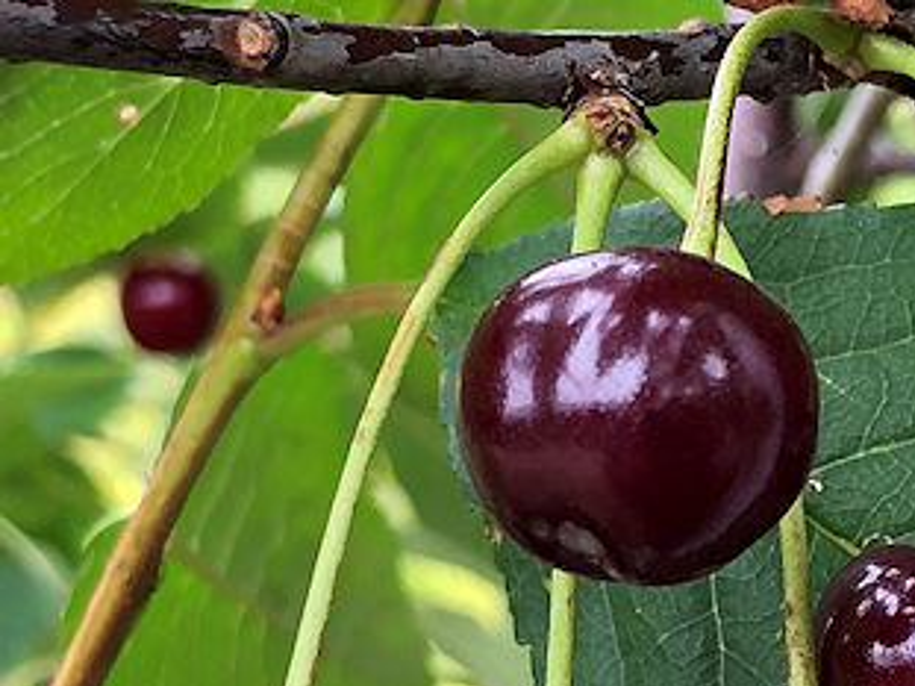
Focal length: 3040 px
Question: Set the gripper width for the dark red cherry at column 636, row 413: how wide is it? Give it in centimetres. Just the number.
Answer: 1.9

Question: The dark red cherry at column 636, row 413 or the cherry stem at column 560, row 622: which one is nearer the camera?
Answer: dark red cherry

